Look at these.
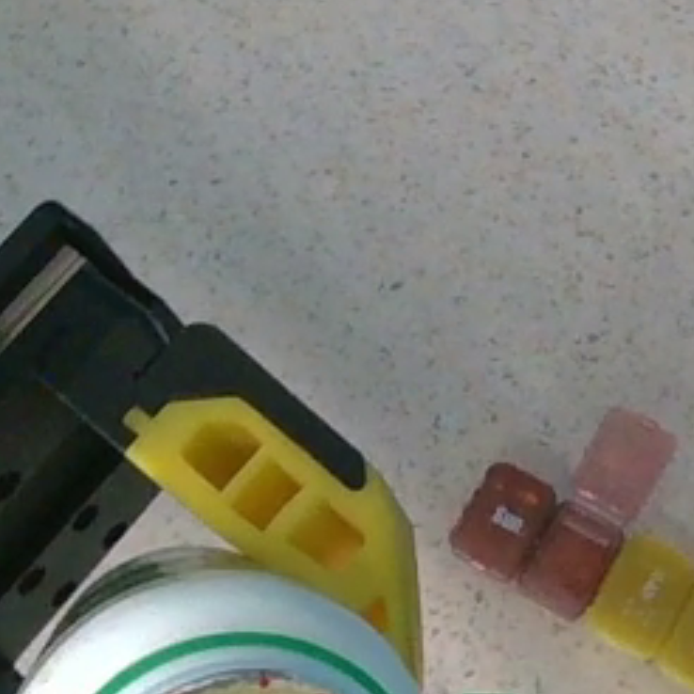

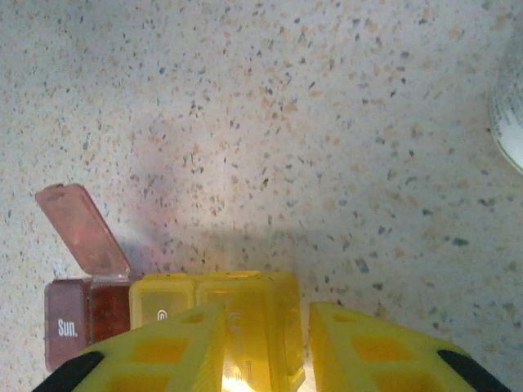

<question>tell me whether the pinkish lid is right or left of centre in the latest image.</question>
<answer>Left</answer>
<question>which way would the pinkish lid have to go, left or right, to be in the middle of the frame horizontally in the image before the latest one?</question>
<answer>Left</answer>
